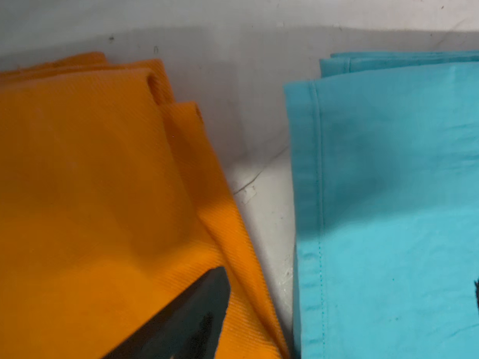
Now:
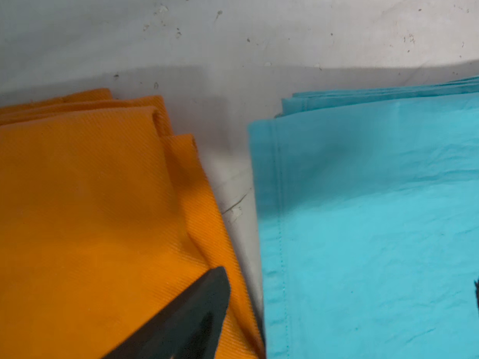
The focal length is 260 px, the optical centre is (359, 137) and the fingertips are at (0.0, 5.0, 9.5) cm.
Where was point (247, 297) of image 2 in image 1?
[264, 283]
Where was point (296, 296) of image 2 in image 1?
[333, 281]
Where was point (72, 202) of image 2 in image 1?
[66, 180]
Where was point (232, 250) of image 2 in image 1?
[246, 233]
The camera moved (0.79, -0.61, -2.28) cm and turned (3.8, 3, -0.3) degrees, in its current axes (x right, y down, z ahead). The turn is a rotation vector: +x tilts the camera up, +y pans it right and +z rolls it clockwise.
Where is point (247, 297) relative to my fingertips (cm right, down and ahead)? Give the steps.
Match in image 1: (264, 283)
Lens distortion: small, but non-square pixels can throw off triangulation
Depth by eye ≈ 16.2 cm
Right of the camera ≈ -7.0 cm
Down from the camera ≈ 9.4 cm
Offset = (right, down, depth) - fingertips = (-7.0, 9.4, 16.2) - (0.0, 5.0, 9.5) = (-7.0, 4.4, 6.7) cm
Would closing now pinch that exact spot? no
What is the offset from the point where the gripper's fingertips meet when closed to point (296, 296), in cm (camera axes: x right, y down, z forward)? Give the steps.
Match in image 1: (333, 281)
Lens distortion: small, but non-square pixels can throw off triangulation
Depth by eye ≈ 15.6 cm
Right of the camera ≈ -3.8 cm
Down from the camera ≈ 9.0 cm
Offset = (right, down, depth) - fingertips = (-3.8, 9.0, 15.6) - (0.0, 5.0, 9.5) = (-3.8, 4.0, 6.1) cm
Would closing now pinch that exact spot? no
